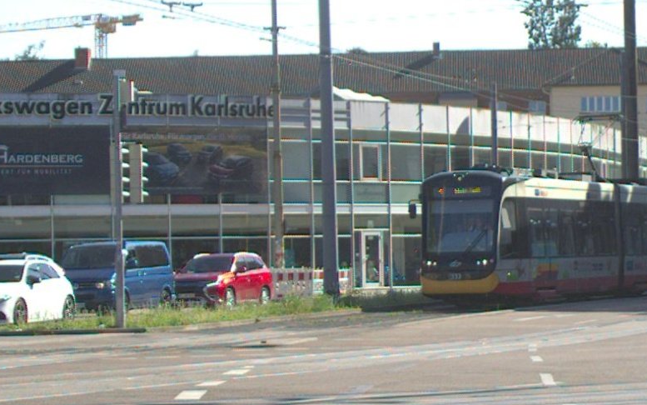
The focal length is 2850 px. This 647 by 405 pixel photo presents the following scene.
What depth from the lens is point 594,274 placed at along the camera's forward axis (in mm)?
76003

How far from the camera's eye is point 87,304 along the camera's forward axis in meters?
58.6

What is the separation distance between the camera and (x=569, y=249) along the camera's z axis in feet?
241

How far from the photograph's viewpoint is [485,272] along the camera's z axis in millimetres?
70600
